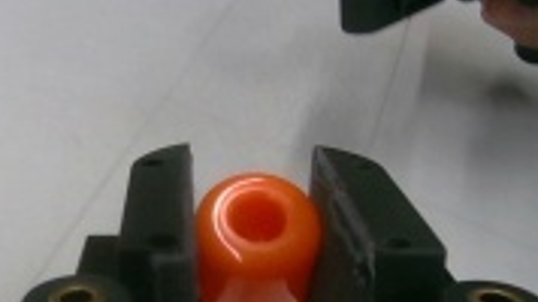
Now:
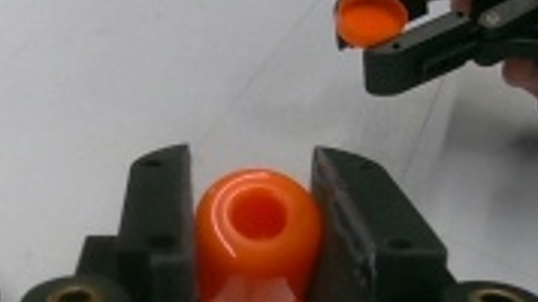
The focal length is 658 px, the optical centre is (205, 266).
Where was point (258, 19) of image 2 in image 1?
out of view
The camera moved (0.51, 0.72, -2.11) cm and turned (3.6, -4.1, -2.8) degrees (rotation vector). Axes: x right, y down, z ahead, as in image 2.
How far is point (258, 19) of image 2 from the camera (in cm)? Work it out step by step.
Match in image 1: out of view, so can't triangulate
Estimated depth ≈ 39.6 cm
